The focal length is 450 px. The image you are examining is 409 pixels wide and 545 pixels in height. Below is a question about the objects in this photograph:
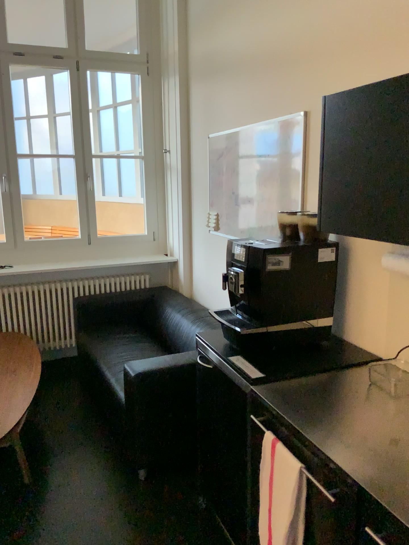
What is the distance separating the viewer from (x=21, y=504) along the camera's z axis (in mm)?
2287

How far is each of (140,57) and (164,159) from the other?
3.19ft

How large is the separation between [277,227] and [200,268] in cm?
125

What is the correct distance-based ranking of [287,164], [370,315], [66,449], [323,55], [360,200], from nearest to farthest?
[360,200]
[370,315]
[323,55]
[287,164]
[66,449]

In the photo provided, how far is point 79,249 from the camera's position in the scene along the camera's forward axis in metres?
4.11

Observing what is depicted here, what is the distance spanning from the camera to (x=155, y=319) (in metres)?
3.72

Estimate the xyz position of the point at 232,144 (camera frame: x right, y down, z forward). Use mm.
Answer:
(183, -780, 2898)

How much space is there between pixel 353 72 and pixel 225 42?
131 cm

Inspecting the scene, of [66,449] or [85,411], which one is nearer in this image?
[66,449]

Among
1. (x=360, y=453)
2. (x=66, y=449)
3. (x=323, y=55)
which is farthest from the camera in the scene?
(x=66, y=449)

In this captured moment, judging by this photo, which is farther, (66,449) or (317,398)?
(66,449)

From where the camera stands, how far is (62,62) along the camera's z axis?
3.81 m

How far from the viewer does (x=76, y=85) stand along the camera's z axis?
154 inches

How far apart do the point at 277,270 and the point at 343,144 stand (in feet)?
1.87

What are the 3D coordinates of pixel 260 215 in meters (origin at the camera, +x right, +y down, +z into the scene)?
(0.33, -0.30, 2.62)

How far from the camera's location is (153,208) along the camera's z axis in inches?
171

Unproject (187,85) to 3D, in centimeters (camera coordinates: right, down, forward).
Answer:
(-13, -142, 354)

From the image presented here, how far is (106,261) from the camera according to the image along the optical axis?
4.02 metres

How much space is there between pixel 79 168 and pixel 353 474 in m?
3.55

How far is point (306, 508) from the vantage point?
128cm

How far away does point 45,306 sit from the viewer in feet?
13.0

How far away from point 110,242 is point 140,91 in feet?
4.74

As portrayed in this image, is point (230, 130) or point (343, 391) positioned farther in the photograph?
point (230, 130)
